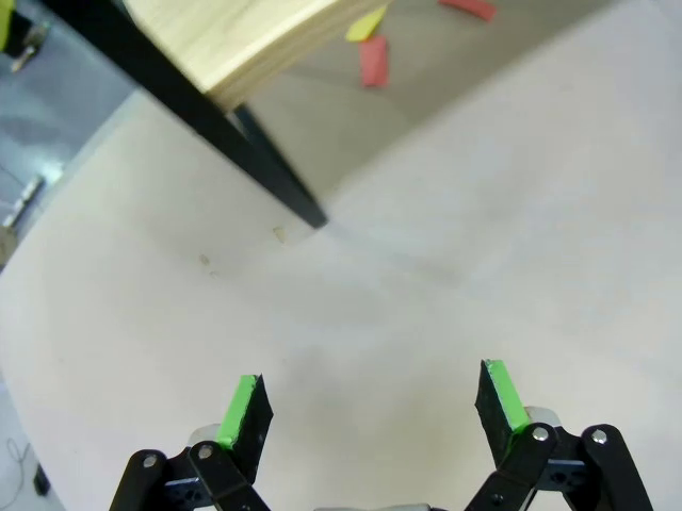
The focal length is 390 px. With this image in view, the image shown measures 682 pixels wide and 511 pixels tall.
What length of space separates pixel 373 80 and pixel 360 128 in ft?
0.135

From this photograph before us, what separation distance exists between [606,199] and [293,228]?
217 mm

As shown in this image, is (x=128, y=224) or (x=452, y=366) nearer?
(x=452, y=366)

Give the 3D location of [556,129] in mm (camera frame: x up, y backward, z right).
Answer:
(93, -232, 148)

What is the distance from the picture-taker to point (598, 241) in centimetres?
21.9

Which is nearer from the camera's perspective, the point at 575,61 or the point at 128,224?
the point at 575,61

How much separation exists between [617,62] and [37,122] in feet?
8.096

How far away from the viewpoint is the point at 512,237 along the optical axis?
23.1 cm

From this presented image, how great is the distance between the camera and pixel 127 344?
0.272 meters

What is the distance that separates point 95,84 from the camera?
149.6cm

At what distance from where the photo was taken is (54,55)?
1639 mm

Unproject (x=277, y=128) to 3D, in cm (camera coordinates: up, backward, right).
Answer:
(9.9, -27.0, -5.0)

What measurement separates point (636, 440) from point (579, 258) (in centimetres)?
14.1

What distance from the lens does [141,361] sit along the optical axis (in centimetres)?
26.8

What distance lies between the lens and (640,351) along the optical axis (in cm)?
20.4

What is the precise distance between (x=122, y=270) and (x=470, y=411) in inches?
11.07

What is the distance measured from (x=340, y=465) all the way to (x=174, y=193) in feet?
0.768

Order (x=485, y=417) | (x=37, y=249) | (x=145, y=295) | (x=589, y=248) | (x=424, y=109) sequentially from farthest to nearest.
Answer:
(x=37, y=249), (x=145, y=295), (x=424, y=109), (x=589, y=248), (x=485, y=417)

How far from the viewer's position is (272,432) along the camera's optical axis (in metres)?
0.243

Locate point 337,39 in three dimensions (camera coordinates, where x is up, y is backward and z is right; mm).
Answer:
(177, -272, -6)

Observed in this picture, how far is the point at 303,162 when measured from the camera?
0.862 ft

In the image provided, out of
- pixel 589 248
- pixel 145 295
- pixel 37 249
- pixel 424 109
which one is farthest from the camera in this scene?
pixel 37 249

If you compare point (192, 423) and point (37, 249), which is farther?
point (37, 249)
